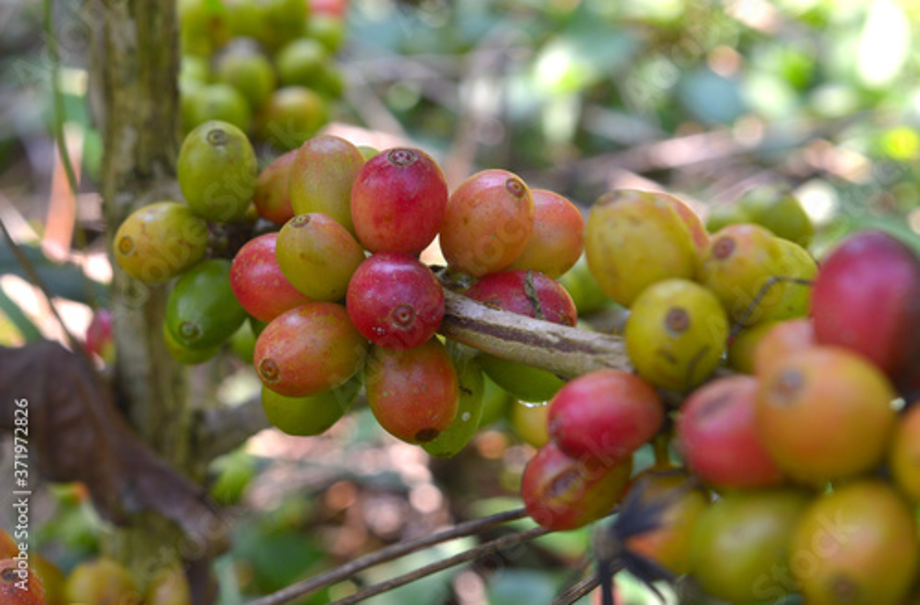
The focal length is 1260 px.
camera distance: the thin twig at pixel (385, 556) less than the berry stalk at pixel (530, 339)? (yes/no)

No.

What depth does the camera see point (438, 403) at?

Approx. 6.8 inches.

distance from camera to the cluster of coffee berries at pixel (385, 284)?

Approx. 6.6 inches.

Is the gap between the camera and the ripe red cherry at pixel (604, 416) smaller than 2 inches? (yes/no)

No.

